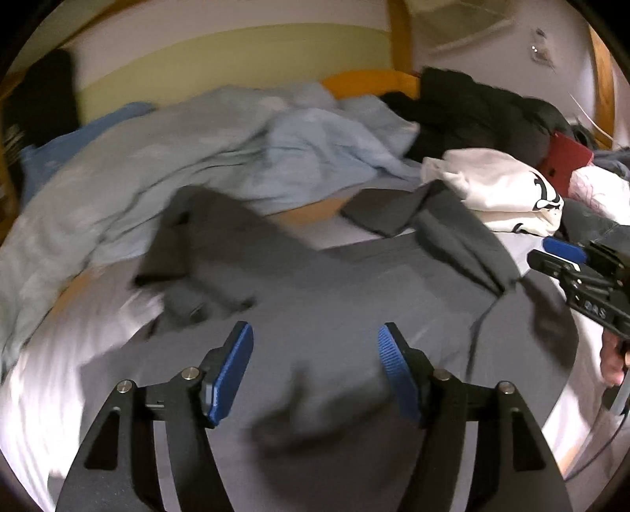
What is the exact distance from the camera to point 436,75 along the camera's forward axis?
1.525ft

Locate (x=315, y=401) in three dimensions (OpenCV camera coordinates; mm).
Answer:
(1, 120, 185)

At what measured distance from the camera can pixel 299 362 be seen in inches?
8.62

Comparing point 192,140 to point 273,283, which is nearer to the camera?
point 273,283

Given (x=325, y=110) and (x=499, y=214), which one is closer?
(x=499, y=214)

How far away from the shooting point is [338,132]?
20.62 inches

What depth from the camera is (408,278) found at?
263mm

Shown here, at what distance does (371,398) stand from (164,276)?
29.9 centimetres

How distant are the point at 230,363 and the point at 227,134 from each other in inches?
24.81

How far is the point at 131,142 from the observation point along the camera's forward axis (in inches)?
17.52

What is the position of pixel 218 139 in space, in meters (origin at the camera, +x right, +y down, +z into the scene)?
(-0.246, -0.321, 0.535)

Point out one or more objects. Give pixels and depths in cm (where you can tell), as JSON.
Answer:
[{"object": "light blue duvet", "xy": [221, 145], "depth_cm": 54.1}, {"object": "grey garment", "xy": [335, 299], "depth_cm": 27.2}, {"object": "bed", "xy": [47, 378]}]

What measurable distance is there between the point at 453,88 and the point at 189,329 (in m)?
0.788

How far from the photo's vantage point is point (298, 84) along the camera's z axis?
0.655 m

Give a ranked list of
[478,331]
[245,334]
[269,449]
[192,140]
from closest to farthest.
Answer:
[245,334], [269,449], [478,331], [192,140]

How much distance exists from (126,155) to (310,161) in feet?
1.529

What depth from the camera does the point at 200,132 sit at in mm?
520

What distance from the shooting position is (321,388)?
0.639 feet
